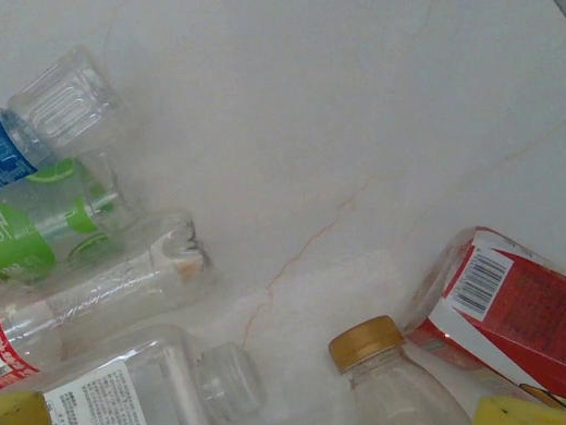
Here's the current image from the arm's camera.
Comparing the green-labelled bottle at <16, 234> with the blue-labelled bottle at <0, 142>, the object closer to the gripper's fingertips is the green-labelled bottle.
The way the green-labelled bottle at <16, 234> must go, vertically in the frame, to land at the red-wrapped bottle at <516, 304> is down.
Carrying the green-labelled bottle at <16, 234> to the gold-capped bottle at <385, 397> means a horizontal move to the right in the frame.
Moving the green-labelled bottle at <16, 234> over to the red-wrapped bottle at <516, 304> requires a horizontal shift in the frame to the right.
The answer for where the red-wrapped bottle at <516, 304> is vertically in the image relative to the gold-capped bottle at <385, 397> is up.
